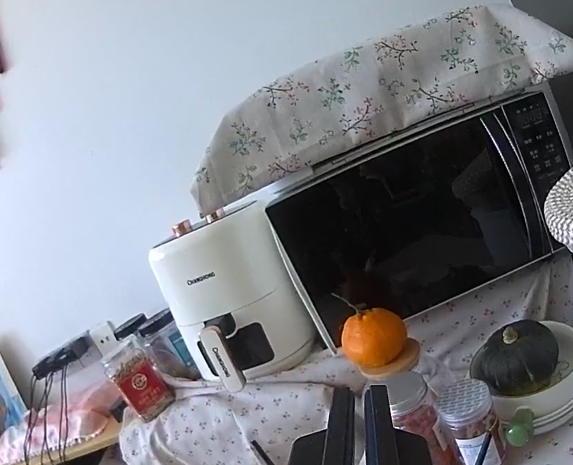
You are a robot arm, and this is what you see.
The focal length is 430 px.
[request] Can you see the green squash?
[reply] Yes.
[request] Point (x=91, y=324) — depth? Answer in cm. Roughly is fine. Use a full sentence.
[reply] Point (x=91, y=324) sits 105 cm from the camera.
[request] Which of these is closer to the viewer: point (x=260, y=333) or point (x=526, y=182)? Use a full sentence.
[reply] In the depth comparison of point (x=260, y=333) and point (x=526, y=182), the closer one is point (x=526, y=182).
